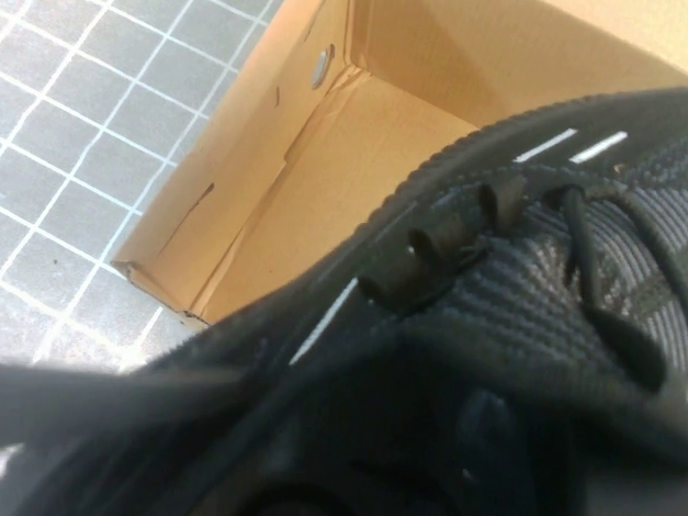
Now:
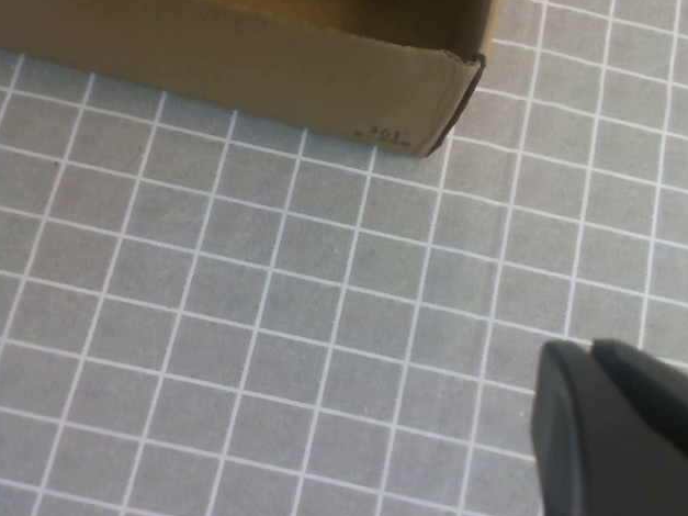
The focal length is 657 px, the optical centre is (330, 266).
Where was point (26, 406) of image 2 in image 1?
out of view
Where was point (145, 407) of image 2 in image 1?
out of view
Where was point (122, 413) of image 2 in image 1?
out of view
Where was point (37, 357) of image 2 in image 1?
out of view
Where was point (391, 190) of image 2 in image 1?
out of view
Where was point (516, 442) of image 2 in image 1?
out of view
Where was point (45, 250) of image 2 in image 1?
out of view
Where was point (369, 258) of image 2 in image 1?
out of view
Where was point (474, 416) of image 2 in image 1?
out of view
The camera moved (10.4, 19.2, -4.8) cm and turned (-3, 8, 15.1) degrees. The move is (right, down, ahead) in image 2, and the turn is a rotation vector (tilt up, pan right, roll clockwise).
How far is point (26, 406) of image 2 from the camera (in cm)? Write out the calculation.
Match in image 1: out of view, so can't triangulate
Depth by eye ≈ 39.6 cm
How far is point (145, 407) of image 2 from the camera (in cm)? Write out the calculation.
Match in image 1: out of view, so can't triangulate
Depth by eye ≈ 40.1 cm
